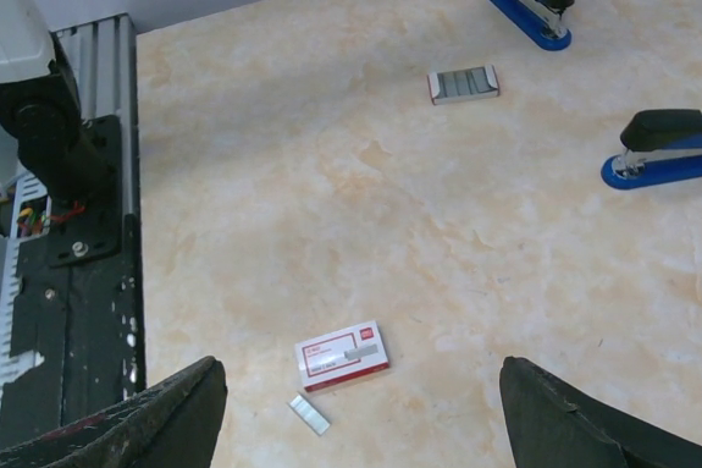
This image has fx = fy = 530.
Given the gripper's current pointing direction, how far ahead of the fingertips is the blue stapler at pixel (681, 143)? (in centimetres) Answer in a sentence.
Projected onto the approach axis, the distance from the fingertips to the blue stapler at pixel (681, 143) comes to 29.6 centimetres.

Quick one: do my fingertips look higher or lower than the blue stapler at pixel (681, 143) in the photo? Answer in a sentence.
In the photo, the fingertips appear lower than the blue stapler at pixel (681, 143).

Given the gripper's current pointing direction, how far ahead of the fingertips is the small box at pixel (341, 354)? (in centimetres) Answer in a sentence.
Projected onto the approach axis, the distance from the fingertips to the small box at pixel (341, 354) comes to 15.3 centimetres.

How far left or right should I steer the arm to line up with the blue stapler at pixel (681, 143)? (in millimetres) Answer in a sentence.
The off-center distance of the blue stapler at pixel (681, 143) from the gripper centerline is 256 millimetres to the right.

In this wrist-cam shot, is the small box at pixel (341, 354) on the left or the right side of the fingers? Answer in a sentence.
The lateral correction needed for the small box at pixel (341, 354) is to the left.

